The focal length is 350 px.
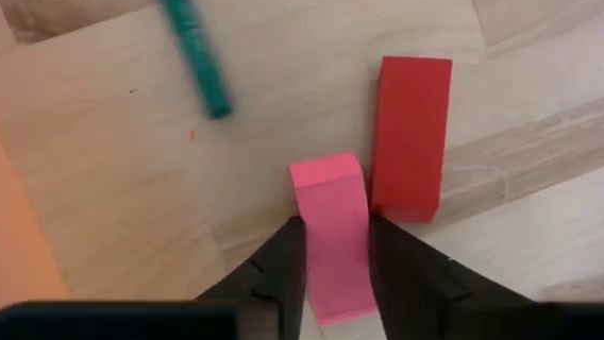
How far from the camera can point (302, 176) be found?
0.313ft

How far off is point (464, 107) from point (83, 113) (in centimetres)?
10.6

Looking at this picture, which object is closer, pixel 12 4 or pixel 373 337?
pixel 12 4

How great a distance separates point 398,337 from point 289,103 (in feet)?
0.213

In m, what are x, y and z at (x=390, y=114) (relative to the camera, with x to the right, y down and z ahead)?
(0.024, -0.015, 0.092)

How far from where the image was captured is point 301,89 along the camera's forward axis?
96mm

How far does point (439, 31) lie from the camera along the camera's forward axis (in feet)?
0.319

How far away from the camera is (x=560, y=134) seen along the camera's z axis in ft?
0.343

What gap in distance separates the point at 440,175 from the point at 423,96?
2.2 centimetres

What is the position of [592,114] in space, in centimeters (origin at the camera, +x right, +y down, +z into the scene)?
(8.9, -1.7, 10.5)

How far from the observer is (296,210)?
9.9 cm

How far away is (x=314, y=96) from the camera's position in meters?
0.096

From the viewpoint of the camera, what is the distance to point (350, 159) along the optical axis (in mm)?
96

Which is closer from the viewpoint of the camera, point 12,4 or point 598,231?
point 12,4

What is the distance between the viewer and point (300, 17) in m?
0.093

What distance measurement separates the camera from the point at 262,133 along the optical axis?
0.096 metres

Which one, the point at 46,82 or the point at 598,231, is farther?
the point at 598,231

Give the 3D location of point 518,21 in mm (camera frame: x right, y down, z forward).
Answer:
(63, -43, 99)

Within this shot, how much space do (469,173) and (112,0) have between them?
110 millimetres

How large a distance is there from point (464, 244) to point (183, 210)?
3.32 inches

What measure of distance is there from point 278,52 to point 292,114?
1.7 centimetres
